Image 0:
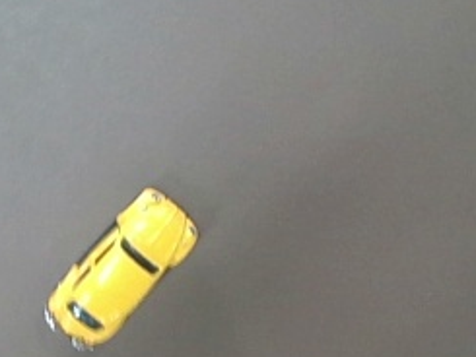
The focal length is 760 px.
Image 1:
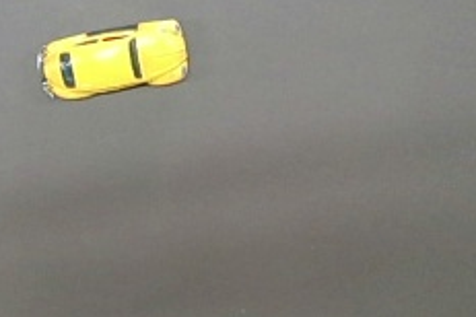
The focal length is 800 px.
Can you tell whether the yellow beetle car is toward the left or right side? left
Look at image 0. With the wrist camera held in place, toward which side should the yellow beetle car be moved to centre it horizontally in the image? right
